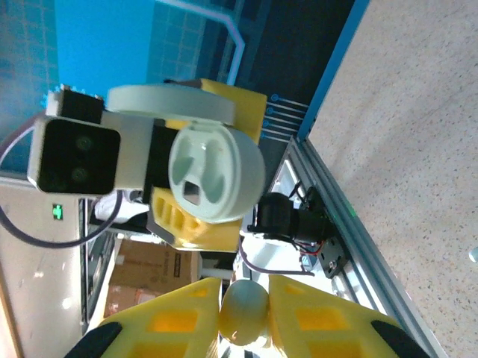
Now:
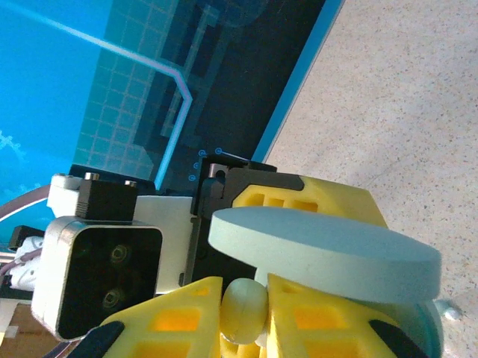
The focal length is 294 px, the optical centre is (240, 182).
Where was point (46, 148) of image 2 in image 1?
hidden
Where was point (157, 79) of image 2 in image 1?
[208, 27]
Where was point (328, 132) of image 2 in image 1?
[386, 66]
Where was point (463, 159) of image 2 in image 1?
out of view
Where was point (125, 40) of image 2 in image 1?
out of view
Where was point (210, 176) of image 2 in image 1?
moved
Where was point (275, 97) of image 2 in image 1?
[335, 33]
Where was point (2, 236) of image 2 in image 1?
hidden
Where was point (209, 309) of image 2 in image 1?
on the gripper
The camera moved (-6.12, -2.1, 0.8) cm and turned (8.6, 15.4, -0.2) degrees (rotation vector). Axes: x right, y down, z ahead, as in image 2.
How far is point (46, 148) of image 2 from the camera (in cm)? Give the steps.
Match in image 1: hidden, so can't triangulate
Depth ≈ 62.7 cm
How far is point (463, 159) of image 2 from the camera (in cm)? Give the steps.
Match in image 1: out of view, so can't triangulate
Depth ≈ 33.7 cm
